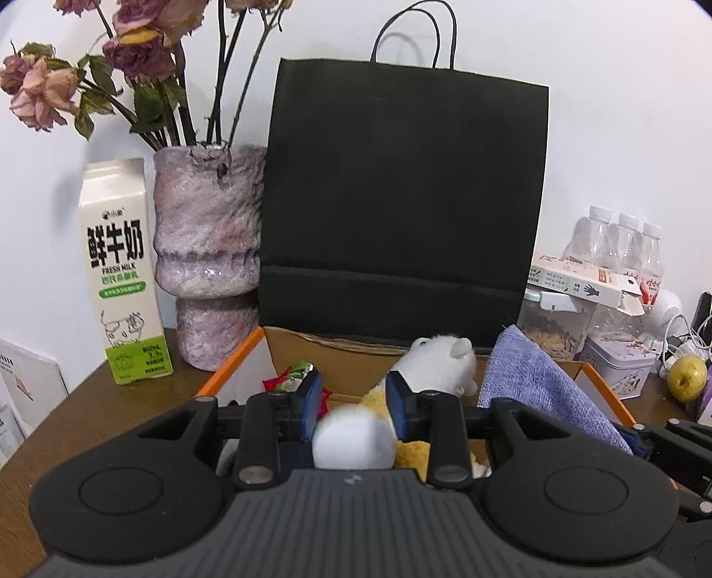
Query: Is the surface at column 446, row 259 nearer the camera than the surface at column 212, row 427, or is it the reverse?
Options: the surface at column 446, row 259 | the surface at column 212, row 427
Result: the surface at column 212, row 427
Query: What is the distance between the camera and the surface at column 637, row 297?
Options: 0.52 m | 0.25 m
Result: 0.25 m
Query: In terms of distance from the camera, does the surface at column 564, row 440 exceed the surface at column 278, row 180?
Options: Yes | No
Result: No
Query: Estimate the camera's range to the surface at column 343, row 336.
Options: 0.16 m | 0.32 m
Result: 0.32 m
